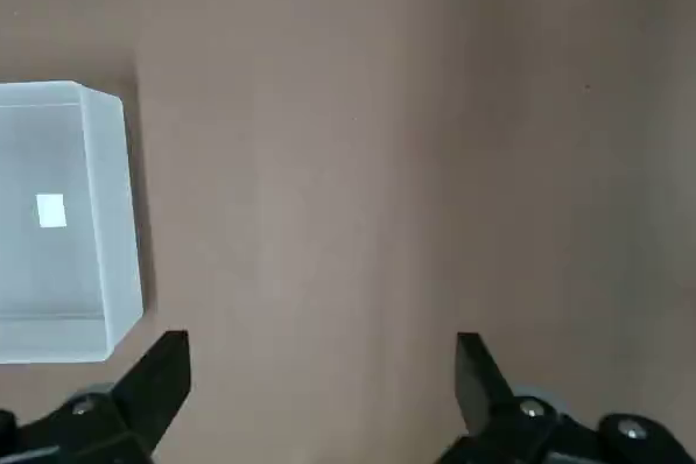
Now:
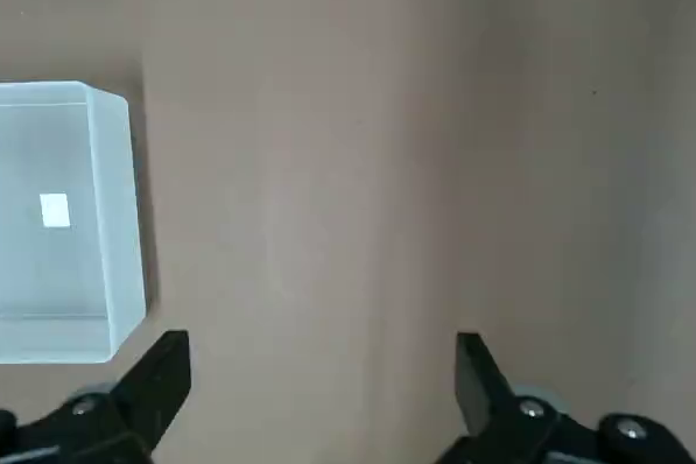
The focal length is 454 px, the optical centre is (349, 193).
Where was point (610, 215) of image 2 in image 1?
[605, 209]
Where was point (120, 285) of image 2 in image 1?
[116, 283]
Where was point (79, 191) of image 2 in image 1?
[75, 191]
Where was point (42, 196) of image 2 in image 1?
[38, 196]
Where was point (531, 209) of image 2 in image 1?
[526, 204]
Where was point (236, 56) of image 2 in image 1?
[229, 55]
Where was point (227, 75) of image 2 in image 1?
[221, 73]
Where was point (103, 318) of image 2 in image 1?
[100, 318]
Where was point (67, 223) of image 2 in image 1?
[63, 223]
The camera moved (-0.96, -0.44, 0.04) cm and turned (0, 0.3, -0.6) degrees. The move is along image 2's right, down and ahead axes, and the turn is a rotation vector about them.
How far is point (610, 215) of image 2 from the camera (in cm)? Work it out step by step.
Same point in image 1: (605, 209)
Lens distortion: small
Corrected for the turn = (605, 209) rotated by (0, -0.3, 0.6) degrees = (602, 212)
Parallax in x = 602 − 610 = -8 px, too small to triangulate
Depth ≈ 59.1 cm
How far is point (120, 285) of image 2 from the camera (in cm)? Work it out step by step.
Same point in image 1: (116, 283)
Lens distortion: small
Corrected for the turn = (116, 283) rotated by (0, -0.3, 0.6) degrees = (112, 281)
Parallax in x = 112 − 120 = -8 px, too small to triangulate
Depth ≈ 56.0 cm
